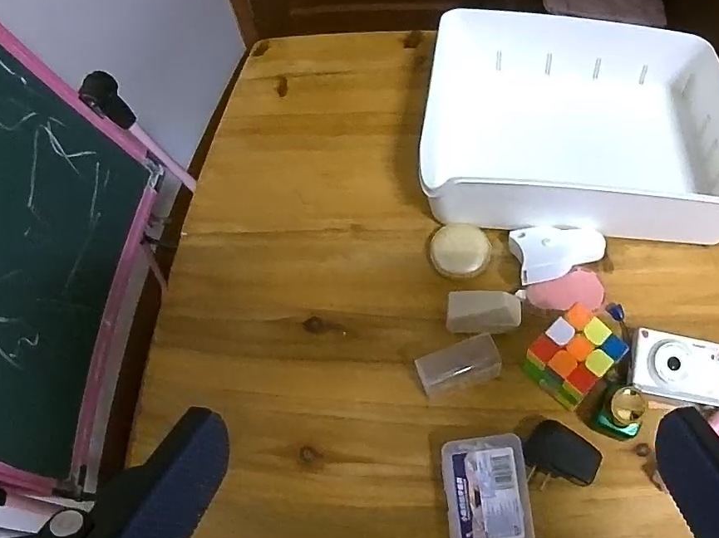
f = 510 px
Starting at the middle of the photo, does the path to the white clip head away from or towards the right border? towards
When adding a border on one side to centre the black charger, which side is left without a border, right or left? left
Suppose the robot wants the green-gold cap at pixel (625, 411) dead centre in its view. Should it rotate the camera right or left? right
